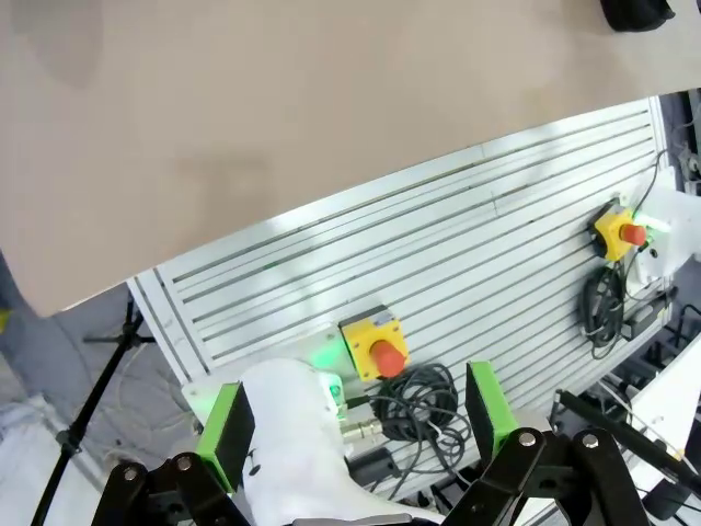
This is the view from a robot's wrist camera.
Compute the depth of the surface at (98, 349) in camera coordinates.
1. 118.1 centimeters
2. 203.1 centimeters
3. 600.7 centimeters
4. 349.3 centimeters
1
